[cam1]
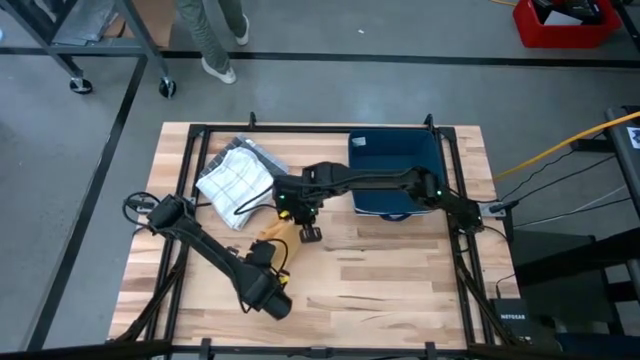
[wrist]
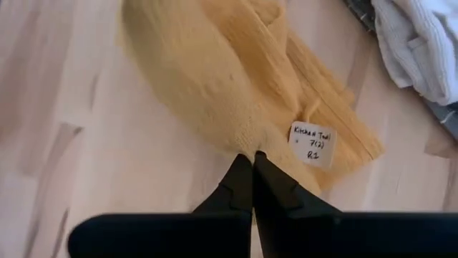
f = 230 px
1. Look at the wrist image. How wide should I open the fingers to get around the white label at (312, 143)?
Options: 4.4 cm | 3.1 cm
4.4 cm
